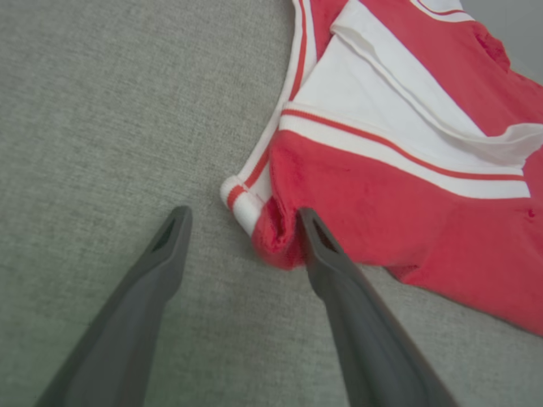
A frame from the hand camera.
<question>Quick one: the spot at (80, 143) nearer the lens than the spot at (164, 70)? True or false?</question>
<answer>True.</answer>
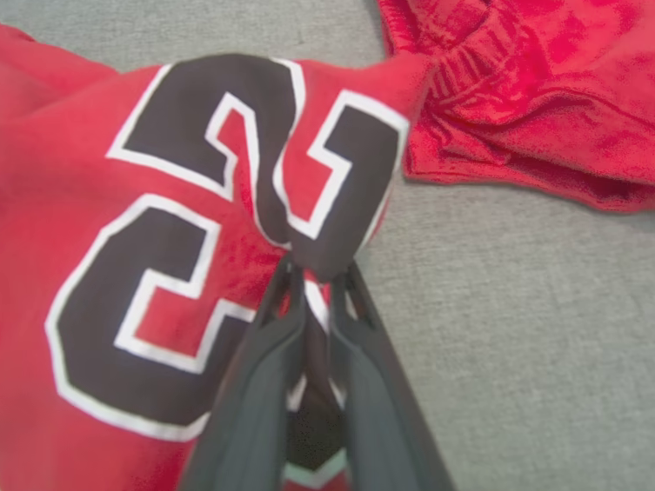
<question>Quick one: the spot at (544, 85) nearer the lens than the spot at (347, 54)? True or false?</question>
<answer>True.</answer>
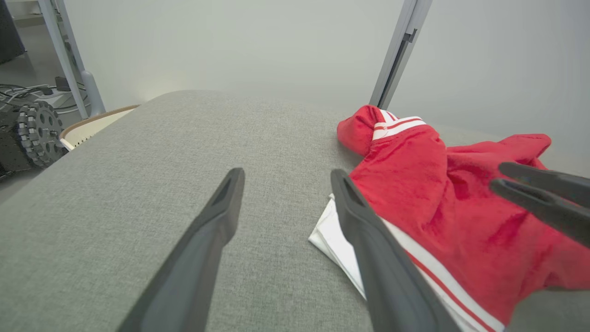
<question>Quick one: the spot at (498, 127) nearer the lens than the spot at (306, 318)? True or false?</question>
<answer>False.</answer>
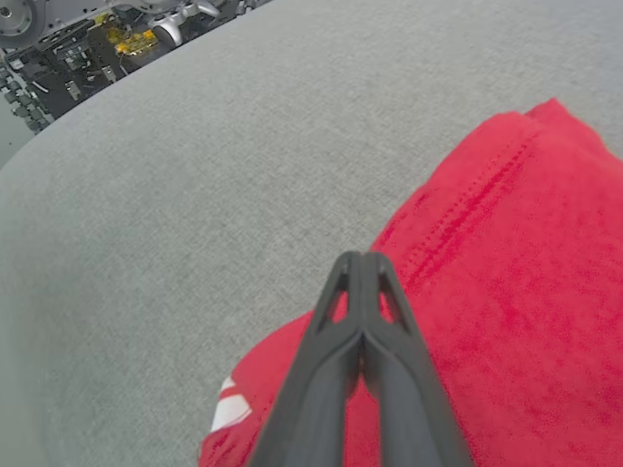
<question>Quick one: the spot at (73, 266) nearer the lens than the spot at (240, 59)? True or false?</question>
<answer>True.</answer>
